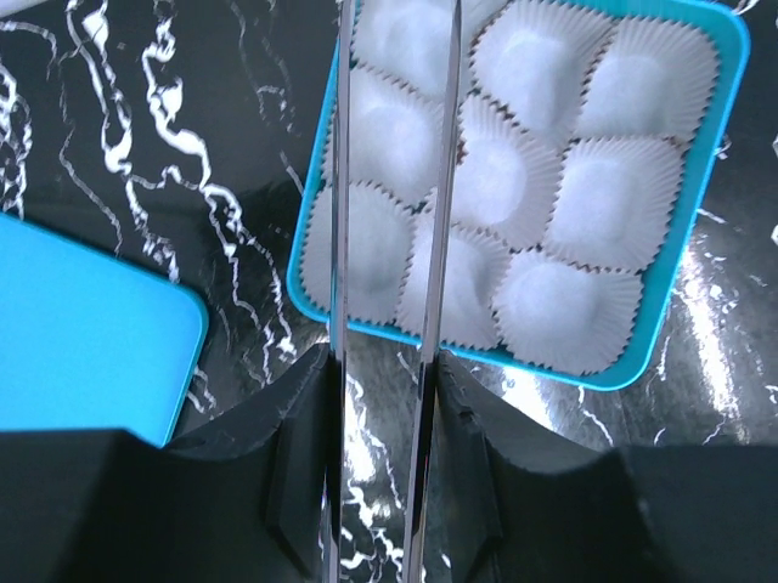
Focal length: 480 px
Relative to the jaws, the side-to-side position of the teal rectangular plastic box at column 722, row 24 is 150 millimeters right.
The axial distance from the jaws to the teal rectangular plastic box is 148 millimeters.
